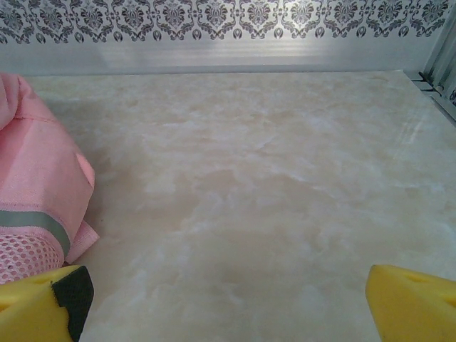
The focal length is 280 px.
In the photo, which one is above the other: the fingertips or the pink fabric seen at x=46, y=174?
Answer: the pink fabric seen at x=46, y=174
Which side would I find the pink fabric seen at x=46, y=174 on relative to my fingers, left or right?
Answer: left
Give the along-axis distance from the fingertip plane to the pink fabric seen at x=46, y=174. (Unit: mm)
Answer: about 86 millimetres
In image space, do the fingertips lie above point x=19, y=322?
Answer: yes
